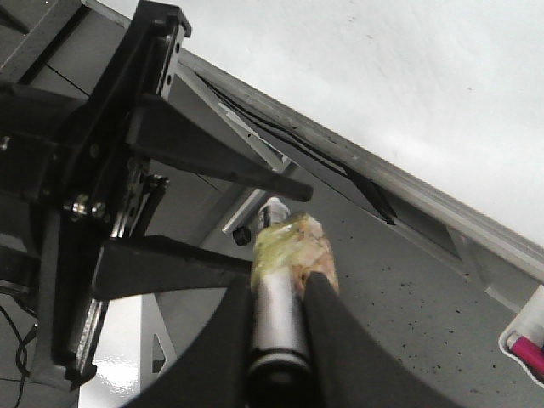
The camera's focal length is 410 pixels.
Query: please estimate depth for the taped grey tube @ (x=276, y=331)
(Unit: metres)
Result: approximately 0.090 m
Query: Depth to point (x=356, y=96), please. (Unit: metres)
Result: approximately 0.301 m
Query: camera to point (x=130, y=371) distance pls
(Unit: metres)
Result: approximately 0.486 m
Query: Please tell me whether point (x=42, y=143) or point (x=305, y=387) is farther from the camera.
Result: point (x=42, y=143)
